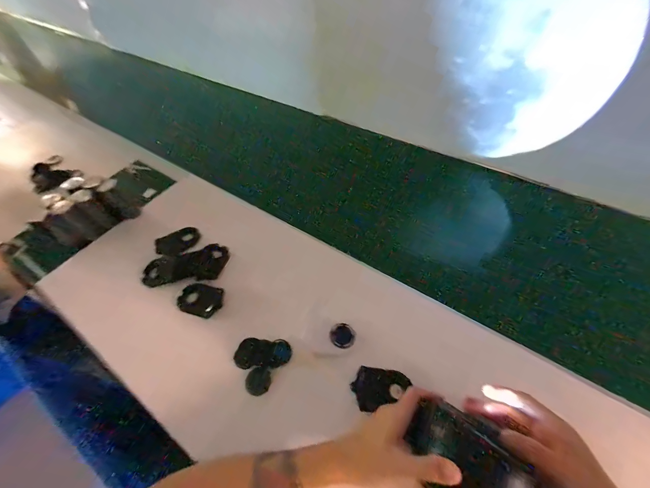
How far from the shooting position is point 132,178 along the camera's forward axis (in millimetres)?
636

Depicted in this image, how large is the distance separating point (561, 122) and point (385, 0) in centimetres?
43.4

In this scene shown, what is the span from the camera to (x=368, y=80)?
68.1 cm

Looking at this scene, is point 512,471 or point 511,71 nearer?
point 512,471

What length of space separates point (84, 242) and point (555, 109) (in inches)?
39.69

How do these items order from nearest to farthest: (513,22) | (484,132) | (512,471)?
1. (512,471)
2. (513,22)
3. (484,132)

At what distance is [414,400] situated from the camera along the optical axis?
0.337m

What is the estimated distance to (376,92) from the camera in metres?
0.689

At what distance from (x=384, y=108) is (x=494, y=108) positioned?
0.238 meters

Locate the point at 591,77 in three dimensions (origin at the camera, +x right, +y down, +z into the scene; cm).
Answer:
(47.2, -29.5, 50.3)

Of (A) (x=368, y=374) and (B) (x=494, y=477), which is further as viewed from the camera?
(A) (x=368, y=374)

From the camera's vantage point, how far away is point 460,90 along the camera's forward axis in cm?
61.8

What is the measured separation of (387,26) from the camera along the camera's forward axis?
2.029ft

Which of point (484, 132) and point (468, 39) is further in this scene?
point (484, 132)

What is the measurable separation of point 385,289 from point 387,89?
473mm

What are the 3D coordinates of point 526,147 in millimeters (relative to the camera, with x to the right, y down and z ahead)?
(439, -211, 620)

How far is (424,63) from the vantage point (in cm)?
63.8

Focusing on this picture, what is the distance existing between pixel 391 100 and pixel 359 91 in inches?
3.21

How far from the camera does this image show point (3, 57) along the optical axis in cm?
166.0

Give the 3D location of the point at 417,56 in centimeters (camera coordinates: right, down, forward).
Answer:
(20.6, -41.9, 63.5)

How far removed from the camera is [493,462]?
29.3 cm

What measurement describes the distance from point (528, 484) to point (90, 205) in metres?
0.813

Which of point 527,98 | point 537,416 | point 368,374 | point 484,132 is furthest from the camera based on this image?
point 484,132
